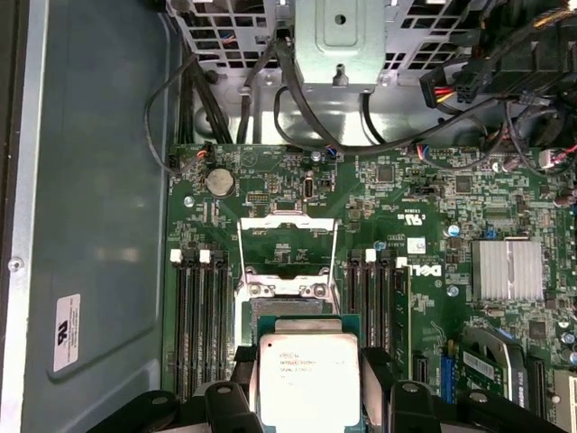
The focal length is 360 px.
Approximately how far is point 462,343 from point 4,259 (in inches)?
9.93

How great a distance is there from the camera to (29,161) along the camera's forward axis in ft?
0.389

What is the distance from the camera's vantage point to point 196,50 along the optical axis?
0.833ft

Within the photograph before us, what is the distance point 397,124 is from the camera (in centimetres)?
28.3

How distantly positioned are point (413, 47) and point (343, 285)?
0.175 metres

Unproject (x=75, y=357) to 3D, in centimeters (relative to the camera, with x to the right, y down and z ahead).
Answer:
(-9.6, 6.2, 15.9)

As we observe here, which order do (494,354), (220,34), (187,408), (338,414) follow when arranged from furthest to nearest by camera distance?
(220,34) > (494,354) > (338,414) > (187,408)

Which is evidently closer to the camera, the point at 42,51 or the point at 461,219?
the point at 42,51

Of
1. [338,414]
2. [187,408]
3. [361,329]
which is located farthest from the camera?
[361,329]

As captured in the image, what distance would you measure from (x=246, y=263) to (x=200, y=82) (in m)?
0.146

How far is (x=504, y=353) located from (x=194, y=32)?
0.877 ft

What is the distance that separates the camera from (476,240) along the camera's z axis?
257mm

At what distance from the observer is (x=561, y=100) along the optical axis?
21.5 centimetres

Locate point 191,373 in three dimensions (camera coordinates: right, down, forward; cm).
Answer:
(-7.0, 11.0, 25.5)

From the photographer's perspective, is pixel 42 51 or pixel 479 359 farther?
pixel 479 359

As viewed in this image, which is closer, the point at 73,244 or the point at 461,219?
the point at 73,244

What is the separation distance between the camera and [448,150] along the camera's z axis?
26.7 cm

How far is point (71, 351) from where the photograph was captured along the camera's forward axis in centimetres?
15.6

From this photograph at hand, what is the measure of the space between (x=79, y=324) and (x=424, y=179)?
0.236 m

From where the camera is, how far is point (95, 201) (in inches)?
6.82

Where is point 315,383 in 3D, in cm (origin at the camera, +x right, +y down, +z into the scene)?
(1.1, 6.7, 14.6)

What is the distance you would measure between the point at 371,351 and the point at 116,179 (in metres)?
0.157

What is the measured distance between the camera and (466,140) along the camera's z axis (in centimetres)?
28.0
